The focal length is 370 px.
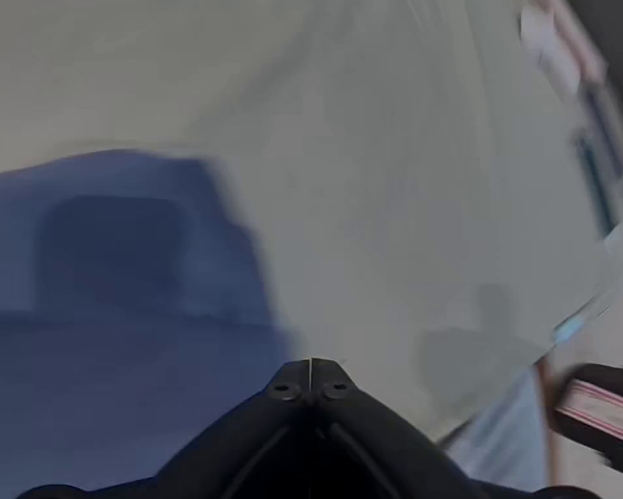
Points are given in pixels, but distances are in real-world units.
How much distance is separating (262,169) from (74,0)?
160mm

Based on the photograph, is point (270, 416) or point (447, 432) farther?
point (447, 432)

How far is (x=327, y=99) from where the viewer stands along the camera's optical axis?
10.00 inches

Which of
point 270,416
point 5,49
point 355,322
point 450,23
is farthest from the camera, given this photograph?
point 450,23

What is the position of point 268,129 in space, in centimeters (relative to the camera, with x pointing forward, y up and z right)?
(22.0, 7.4, -2.7)

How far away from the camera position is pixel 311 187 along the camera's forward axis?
23.1 centimetres

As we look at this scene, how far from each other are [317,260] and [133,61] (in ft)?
0.526

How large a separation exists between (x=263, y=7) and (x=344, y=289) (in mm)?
214

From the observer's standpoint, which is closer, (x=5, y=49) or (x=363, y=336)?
(x=5, y=49)

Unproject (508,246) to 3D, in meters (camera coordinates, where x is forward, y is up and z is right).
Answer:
(0.370, -0.002, 0.214)

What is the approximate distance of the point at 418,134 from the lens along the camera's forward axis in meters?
0.311

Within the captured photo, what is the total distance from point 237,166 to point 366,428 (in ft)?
0.532

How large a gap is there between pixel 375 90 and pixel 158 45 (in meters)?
0.180

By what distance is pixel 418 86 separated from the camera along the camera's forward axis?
32.9 cm

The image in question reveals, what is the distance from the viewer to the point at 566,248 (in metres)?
0.481

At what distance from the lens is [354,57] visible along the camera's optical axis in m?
0.283

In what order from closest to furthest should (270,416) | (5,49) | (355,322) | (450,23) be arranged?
(270,416), (5,49), (355,322), (450,23)

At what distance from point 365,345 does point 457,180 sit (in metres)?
0.193

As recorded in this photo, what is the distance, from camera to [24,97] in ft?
0.452

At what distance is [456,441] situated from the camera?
0.889ft

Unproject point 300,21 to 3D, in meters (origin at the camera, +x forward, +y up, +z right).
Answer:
(0.254, 0.179, -0.008)

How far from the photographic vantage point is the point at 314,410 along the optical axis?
0.294 feet

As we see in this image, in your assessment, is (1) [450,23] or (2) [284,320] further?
(1) [450,23]
